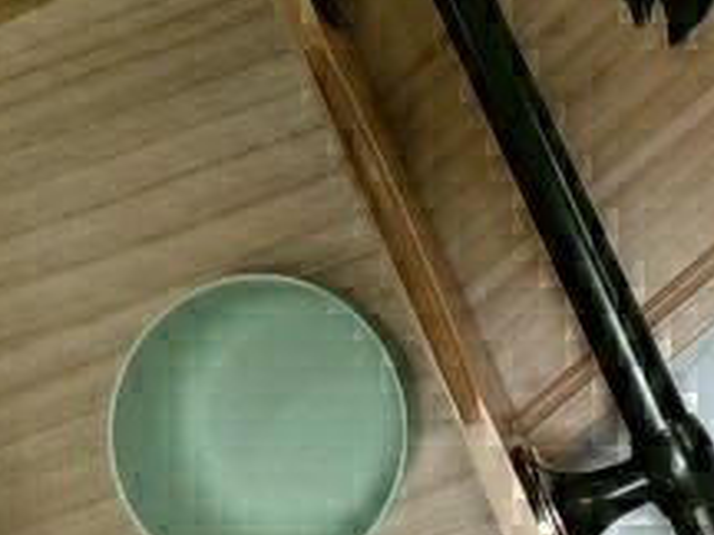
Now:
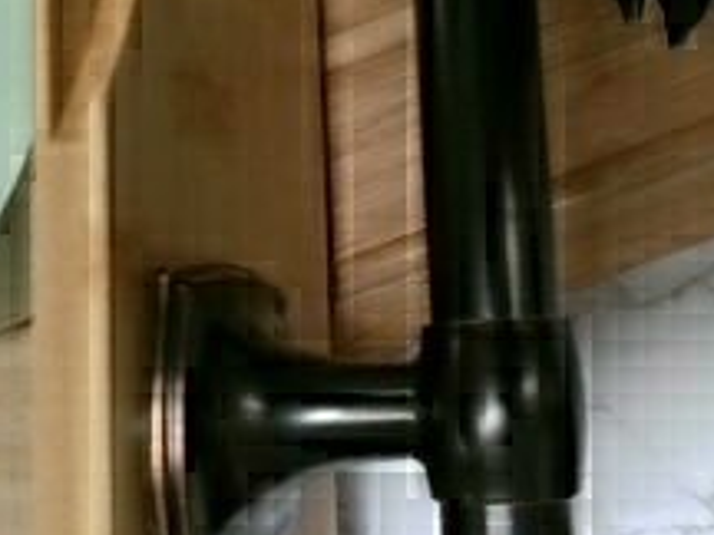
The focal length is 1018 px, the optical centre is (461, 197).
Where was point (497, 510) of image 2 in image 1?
[699, 511]
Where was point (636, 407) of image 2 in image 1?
hidden
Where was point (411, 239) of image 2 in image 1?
[549, 387]
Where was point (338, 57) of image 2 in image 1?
[468, 301]
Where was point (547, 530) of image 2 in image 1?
out of view
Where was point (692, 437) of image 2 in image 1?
out of view
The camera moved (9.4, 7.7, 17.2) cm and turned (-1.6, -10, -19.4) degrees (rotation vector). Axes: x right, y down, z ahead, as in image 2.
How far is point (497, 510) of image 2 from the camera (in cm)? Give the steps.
Match in image 1: (699, 511)
Lens distortion: small
With the camera's turn undone = (699, 511) rotated by (1.6, 10, 19.4) degrees = (768, 589)
Parallax in x = 768 - 497 = 271 px
Pixels from centre = 768 - 461 = 307 px
Depth = (focal length * move right - pixels from centre * move ahead) / parallax = (1018 * 9.4 - 307 * 17.2) / 271 = (9569.2 - 5280.4) / 271 = 4288.8 / 271 = 15.8 cm
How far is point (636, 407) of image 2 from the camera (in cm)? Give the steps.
Match in image 1: hidden, so can't triangulate
Depth by eye ~ 23.8 cm
